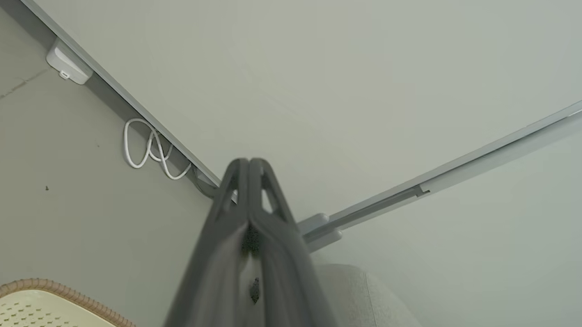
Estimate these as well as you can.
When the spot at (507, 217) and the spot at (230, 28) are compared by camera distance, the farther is the spot at (507, 217).
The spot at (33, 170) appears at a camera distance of 0.542 m.
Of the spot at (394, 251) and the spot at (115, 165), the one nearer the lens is the spot at (115, 165).
